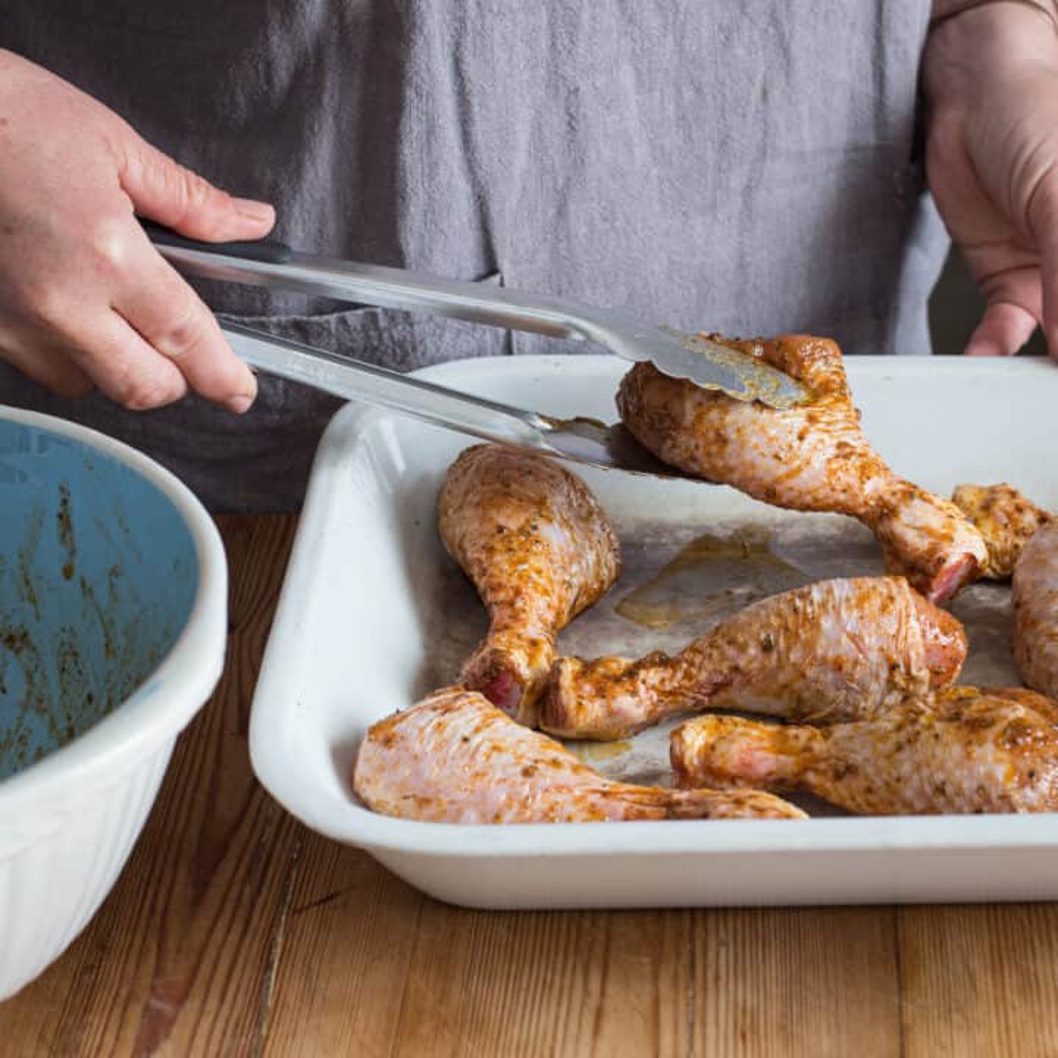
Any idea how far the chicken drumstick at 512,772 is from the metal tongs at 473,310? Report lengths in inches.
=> 6 inches
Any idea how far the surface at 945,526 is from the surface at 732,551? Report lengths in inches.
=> 3 inches
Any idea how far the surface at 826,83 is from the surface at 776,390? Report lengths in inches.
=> 7 inches
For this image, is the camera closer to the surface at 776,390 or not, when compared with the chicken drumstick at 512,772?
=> No
